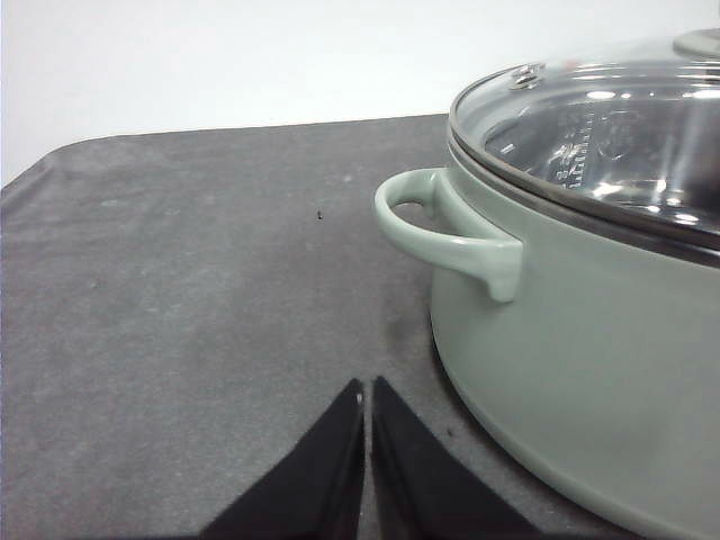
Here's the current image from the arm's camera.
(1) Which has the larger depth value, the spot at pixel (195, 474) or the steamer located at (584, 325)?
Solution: spot at pixel (195, 474)
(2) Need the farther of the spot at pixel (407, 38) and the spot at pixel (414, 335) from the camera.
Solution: spot at pixel (407, 38)
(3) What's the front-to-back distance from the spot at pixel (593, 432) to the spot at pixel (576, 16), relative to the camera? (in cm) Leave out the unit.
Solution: 49.4
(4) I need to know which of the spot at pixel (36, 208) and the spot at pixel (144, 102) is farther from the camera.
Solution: spot at pixel (144, 102)
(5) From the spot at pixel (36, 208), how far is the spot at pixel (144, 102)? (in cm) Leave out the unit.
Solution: 22.5
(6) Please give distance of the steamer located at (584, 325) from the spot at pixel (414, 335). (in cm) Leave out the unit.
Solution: 16.8
